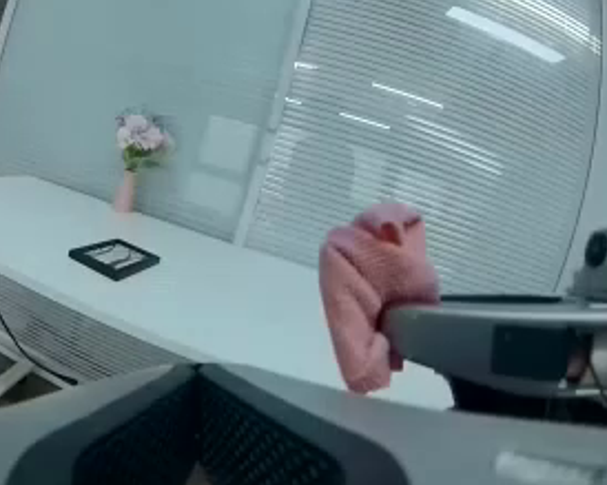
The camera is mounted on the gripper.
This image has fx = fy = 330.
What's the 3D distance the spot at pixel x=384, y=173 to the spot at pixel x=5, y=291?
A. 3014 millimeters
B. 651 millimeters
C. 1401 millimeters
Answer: C.
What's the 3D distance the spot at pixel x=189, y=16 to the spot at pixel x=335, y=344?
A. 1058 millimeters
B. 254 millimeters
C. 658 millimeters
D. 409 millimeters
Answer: A.
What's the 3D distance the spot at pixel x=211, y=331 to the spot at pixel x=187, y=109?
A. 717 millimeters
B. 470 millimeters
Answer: A.
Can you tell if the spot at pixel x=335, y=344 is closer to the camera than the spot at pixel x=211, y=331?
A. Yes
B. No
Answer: A.
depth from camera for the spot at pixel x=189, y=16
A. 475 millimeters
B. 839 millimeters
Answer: B.
